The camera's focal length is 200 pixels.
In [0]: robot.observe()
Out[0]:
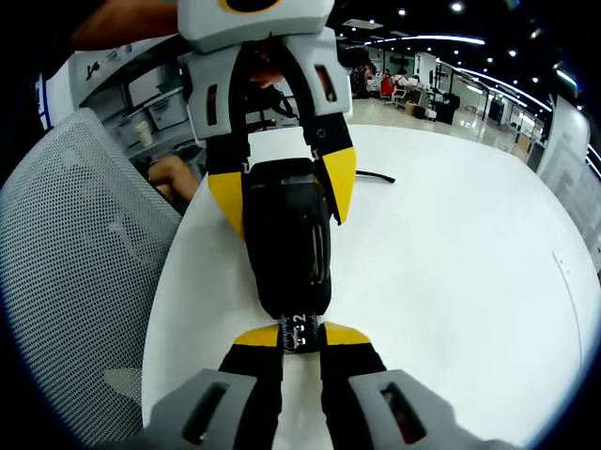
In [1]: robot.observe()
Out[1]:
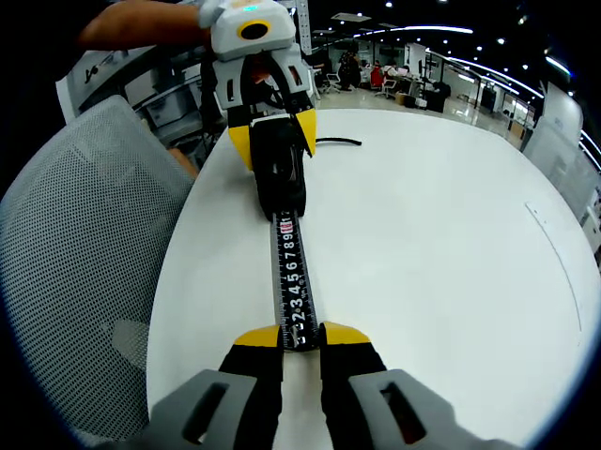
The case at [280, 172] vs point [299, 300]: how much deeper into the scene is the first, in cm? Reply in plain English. Looks like 3.2cm.
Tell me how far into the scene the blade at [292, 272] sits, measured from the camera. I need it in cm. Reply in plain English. 14.2cm or so.
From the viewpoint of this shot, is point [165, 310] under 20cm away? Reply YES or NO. YES
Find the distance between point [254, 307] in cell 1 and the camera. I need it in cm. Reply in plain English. 13.7cm, roughly.
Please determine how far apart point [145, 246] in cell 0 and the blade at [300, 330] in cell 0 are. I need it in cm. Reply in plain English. About 18.5cm, straight-line.
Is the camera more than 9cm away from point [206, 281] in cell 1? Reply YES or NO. YES
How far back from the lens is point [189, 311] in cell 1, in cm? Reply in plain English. 13.4cm or so.
